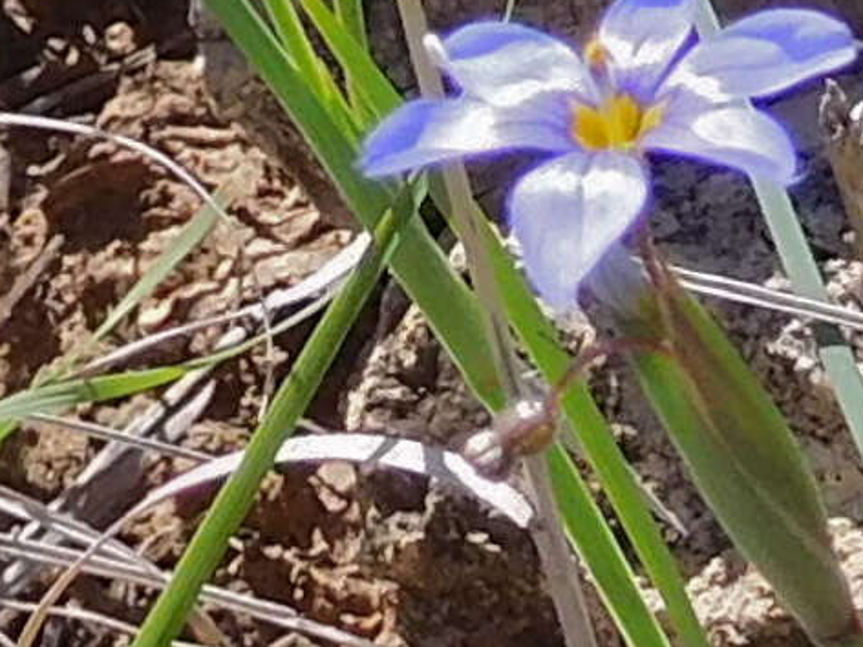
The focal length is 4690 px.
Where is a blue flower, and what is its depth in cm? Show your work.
Location: (607, 117)
Endpoints: (373, 176), (854, 52)
Size in pixels = √((854 − 373)² + (176 − 52)²) = 497 px
Real size ≈ 2.2 cm
Depth = focal length × real size / size in pixels = 4690 × 2.2 / 497 = 20.8 cm
